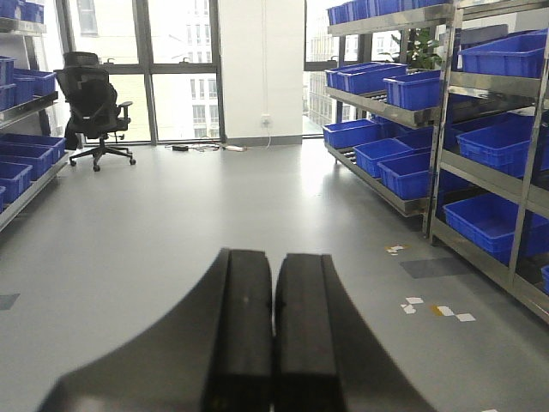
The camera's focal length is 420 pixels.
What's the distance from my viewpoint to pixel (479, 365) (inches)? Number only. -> 58.4
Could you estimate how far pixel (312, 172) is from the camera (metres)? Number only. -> 3.701
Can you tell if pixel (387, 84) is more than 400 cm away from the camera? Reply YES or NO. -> NO
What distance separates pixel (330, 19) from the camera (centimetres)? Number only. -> 362.0
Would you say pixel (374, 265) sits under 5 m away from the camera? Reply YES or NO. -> YES
